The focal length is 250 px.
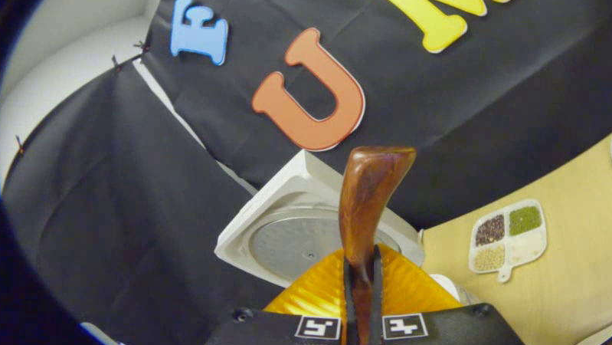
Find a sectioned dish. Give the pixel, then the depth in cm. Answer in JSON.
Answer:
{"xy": [508, 235], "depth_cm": 34.7}

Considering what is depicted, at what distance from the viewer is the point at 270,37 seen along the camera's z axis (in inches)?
22.47

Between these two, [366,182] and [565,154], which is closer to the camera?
[366,182]

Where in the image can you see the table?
(602,254)

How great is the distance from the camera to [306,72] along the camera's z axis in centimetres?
58.0

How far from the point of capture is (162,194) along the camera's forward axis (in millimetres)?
747

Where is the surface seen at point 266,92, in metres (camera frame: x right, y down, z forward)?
(-0.120, -0.250, 0.663)

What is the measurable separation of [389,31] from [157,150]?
2.790 feet

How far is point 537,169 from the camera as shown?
403 mm

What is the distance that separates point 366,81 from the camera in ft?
1.71

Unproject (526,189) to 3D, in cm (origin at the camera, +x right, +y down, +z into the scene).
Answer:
(47.6, 5.9, 38.5)

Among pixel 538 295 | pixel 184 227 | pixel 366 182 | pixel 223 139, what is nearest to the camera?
pixel 366 182

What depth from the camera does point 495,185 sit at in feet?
1.59

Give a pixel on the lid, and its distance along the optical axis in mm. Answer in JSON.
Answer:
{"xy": [294, 240], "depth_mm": 238}

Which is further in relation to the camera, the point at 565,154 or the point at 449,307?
the point at 565,154

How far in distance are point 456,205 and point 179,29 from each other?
113.5 centimetres

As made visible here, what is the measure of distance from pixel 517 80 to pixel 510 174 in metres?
0.26

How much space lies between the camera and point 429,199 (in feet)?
1.95

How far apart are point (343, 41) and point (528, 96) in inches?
17.63

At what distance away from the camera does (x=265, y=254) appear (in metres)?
0.26
